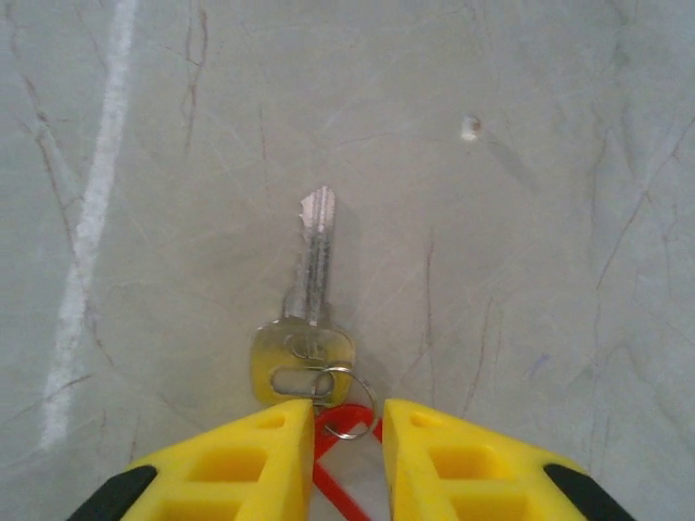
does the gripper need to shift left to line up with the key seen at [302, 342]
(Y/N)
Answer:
Y
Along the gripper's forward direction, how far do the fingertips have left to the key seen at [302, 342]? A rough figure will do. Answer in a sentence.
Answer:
The fingertips would draw even with the key seen at [302, 342] after a forward move of 16 mm.
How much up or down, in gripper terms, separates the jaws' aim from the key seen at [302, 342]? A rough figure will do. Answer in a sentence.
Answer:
Seen from the wrist camera, the key seen at [302, 342] sits off the gripper axis vertically, at 10 mm up.
